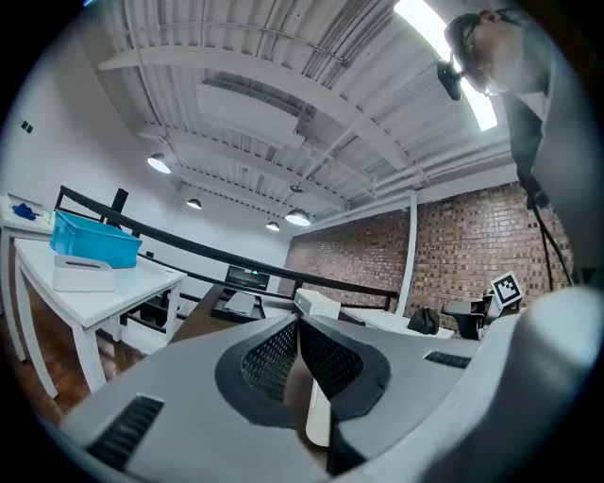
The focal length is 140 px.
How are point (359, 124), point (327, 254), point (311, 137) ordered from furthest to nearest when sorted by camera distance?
point (327, 254) > point (311, 137) > point (359, 124)

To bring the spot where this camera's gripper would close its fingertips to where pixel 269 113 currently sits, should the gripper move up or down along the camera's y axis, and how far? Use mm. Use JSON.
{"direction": "up", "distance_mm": 1640}

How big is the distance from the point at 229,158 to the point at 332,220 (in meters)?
2.959

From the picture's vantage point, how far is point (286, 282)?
19.253 ft

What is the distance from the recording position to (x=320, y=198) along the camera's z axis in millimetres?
3272

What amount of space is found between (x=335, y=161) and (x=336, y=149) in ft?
0.987

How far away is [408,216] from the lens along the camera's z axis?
2.003 metres

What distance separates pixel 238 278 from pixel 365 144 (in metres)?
6.257

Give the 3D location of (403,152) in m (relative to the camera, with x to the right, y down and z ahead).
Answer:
(1.479, -1.265, 1.618)

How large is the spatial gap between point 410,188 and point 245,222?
5.582 meters

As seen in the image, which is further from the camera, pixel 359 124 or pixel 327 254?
pixel 327 254

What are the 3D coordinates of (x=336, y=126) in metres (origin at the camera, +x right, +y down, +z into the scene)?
(0.504, -1.621, 1.708)

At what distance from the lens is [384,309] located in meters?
1.741

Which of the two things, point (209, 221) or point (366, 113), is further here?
point (209, 221)

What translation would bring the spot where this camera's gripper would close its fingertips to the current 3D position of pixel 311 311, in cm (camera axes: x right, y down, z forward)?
(3.6, 25.0, 44.7)

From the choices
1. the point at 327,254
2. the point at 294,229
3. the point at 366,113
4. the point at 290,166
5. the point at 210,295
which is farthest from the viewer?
the point at 294,229

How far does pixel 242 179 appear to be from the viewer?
12.748 ft

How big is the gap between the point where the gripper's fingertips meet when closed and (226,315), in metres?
0.516

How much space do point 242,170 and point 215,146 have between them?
3.290ft

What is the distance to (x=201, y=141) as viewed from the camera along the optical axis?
7.593 feet

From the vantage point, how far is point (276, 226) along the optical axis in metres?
5.102

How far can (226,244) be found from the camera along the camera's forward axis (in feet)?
17.599

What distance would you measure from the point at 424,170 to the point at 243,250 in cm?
597.4

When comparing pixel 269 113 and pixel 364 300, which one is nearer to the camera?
pixel 269 113

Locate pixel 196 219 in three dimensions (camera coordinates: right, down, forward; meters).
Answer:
(-4.161, -0.801, 4.922)

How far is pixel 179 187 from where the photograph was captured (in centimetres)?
464.6

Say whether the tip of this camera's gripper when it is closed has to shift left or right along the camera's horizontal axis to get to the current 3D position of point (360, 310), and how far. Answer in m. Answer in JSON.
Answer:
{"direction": "right", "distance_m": 0.553}
